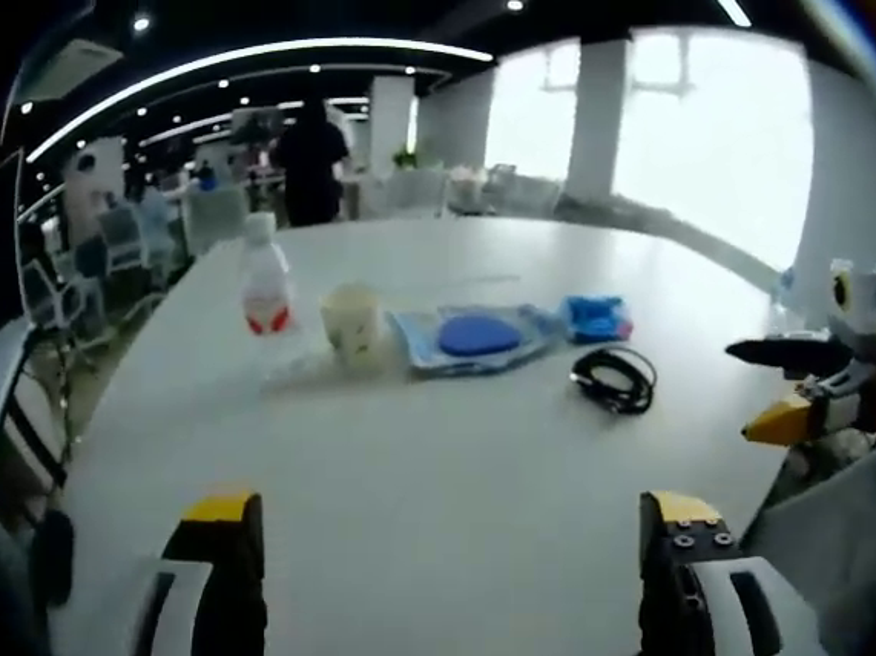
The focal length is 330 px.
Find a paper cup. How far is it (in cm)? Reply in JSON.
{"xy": [349, 313], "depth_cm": 28.9}
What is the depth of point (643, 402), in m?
0.328
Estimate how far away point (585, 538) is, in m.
0.199
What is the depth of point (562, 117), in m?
2.604
